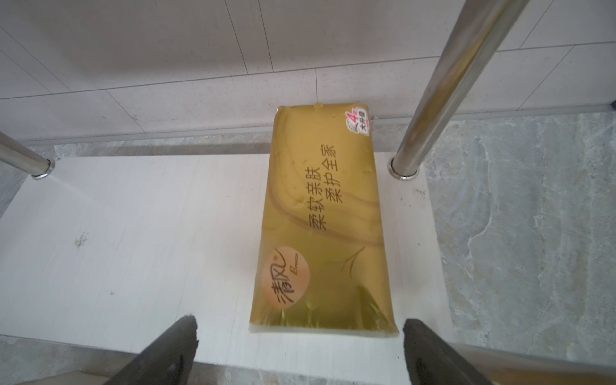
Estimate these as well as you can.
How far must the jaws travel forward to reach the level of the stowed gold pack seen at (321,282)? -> Estimated 2.6 centimetres.
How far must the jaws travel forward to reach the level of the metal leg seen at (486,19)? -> Estimated 7.2 centimetres.
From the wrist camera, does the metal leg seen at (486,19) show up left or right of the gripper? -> Right, I think.
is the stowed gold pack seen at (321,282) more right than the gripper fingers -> Yes
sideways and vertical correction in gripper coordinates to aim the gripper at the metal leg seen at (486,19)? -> It's 9.2 centimetres to the right and 11.6 centimetres up in the gripper's frame.
